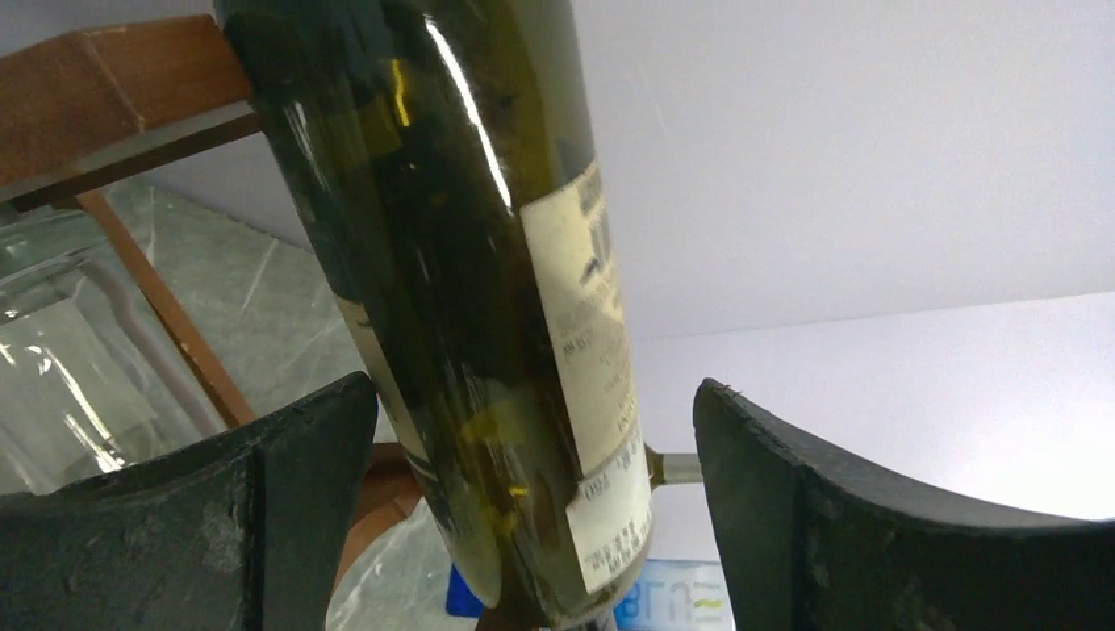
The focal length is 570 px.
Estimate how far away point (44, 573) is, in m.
0.05
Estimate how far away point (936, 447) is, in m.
0.67
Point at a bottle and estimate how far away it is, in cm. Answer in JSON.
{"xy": [420, 97], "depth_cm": 9.7}
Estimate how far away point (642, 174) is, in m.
0.39
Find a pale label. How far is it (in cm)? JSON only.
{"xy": [563, 217], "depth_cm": 11.8}
